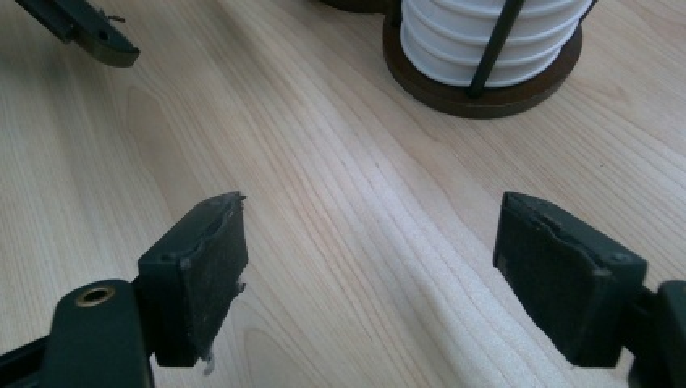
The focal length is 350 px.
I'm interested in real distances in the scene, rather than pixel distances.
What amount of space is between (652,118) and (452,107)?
100mm

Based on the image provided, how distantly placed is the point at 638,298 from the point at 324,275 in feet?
0.395

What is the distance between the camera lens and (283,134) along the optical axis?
7.78 inches

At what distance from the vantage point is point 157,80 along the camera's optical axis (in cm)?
22.5

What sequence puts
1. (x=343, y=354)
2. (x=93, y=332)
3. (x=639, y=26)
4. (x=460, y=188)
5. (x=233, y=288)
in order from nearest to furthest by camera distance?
(x=93, y=332) → (x=233, y=288) → (x=343, y=354) → (x=460, y=188) → (x=639, y=26)

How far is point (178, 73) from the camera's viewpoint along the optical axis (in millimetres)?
225

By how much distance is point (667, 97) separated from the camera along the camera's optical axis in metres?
0.181

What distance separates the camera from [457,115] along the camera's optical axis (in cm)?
18.8

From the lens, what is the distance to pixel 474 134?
0.605ft

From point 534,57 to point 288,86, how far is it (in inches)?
5.14

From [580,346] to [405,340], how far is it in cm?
9.1

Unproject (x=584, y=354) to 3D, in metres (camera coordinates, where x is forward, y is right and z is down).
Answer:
(0.068, 0.047, 0.032)

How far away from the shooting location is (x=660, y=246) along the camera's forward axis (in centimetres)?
15.3

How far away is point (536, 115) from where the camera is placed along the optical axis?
185 mm

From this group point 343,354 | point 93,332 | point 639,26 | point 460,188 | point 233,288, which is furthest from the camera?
point 639,26

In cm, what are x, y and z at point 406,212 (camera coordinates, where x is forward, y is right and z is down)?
(17.2, 3.2, 0.9)

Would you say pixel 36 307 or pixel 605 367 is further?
pixel 36 307

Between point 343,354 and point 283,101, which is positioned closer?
point 343,354

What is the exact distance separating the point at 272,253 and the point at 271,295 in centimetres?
2.0

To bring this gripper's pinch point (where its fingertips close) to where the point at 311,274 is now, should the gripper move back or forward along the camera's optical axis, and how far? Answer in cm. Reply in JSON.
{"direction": "forward", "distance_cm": 5.3}

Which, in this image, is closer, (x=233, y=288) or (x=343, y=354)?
(x=233, y=288)

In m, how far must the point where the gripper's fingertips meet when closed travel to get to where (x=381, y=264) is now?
0.058

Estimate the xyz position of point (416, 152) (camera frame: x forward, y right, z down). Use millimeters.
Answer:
(184, 39, -21)

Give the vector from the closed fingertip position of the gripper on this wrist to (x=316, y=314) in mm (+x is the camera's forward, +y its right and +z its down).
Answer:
(46, -20, 48)

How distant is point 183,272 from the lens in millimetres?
63

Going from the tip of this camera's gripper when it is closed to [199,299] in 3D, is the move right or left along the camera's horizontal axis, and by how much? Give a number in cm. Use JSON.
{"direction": "left", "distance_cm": 3.6}

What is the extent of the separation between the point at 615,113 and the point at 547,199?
6.3cm
